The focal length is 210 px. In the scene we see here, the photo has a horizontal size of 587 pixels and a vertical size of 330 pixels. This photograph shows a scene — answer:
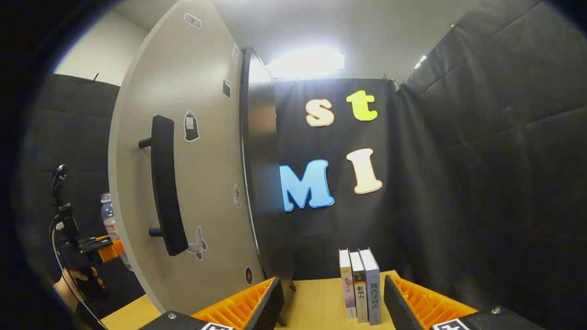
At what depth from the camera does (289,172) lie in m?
1.210

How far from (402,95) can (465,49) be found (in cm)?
61.5

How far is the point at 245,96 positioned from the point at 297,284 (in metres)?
0.893

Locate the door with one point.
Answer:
[187, 175]

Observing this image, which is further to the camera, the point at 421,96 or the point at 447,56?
the point at 421,96

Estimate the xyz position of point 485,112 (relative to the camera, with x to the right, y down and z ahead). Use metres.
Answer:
(0.686, -0.255, 0.509)

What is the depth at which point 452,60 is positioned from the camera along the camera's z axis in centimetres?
63.1

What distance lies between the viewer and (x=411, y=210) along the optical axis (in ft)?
3.064

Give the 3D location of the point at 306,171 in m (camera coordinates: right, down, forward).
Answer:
(0.076, 0.044, 1.192)

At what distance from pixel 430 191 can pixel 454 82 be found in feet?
2.027

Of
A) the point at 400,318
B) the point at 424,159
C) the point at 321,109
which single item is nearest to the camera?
the point at 400,318

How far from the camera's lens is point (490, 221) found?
0.482 m

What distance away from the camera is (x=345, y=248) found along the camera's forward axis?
3.393 feet

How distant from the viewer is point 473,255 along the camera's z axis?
52.5 centimetres

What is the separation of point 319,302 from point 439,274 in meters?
0.591

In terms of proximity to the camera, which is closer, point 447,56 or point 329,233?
point 447,56

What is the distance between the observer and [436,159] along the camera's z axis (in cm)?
84.3

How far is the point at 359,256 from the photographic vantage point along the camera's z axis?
545 millimetres
